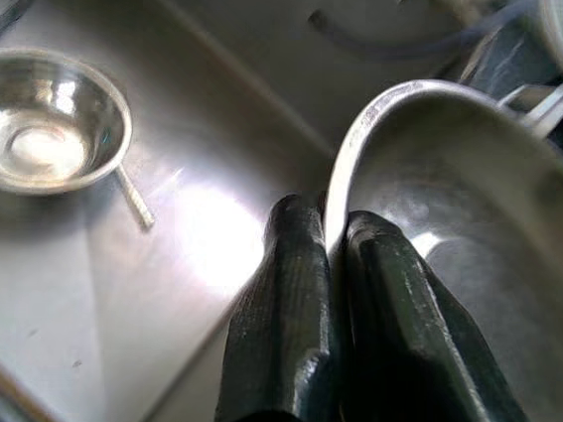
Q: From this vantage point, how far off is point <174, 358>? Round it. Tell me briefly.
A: That's 32cm.
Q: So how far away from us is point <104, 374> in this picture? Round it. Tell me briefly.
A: About 30cm.
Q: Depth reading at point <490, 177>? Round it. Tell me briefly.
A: Depth: 17cm.
